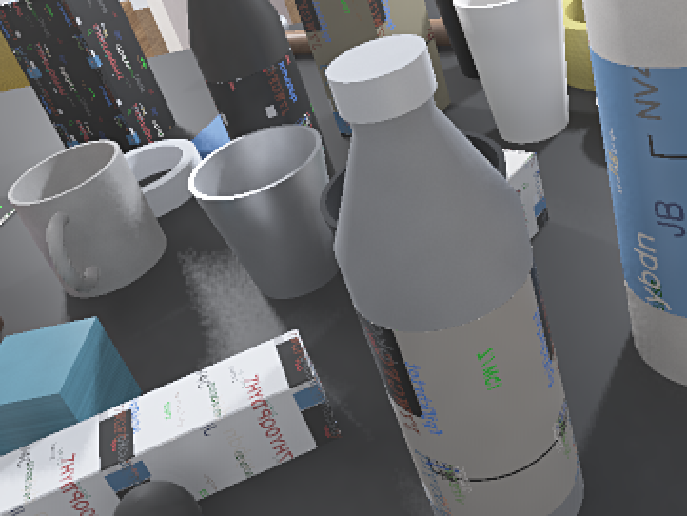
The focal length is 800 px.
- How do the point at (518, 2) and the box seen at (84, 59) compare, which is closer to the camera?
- The point at (518, 2).
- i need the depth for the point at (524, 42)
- ~0.504 metres.
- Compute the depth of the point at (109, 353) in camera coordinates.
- ~0.435 metres.
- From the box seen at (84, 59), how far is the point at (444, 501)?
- ~0.553 metres.
